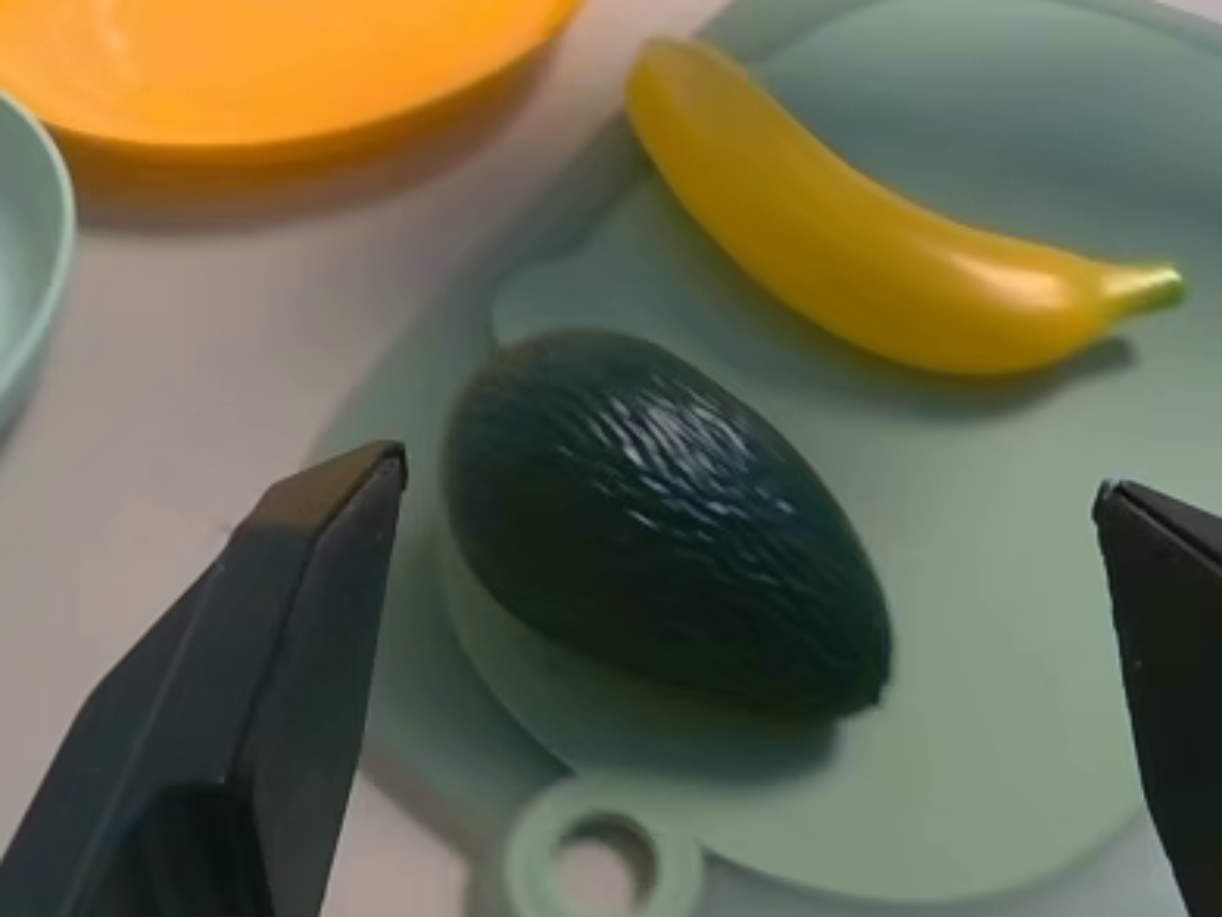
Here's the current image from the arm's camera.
Q1. How long is the avocado at (631, 506) at its longest point?
A1. 3.4 inches

Q2. Estimate the distance from the camera to the avocado at (631, 506).
A2. 8.0 inches

Q3. What's the minimum gripper opening that fits around the avocado at (631, 506)?
A3. 2.0 inches

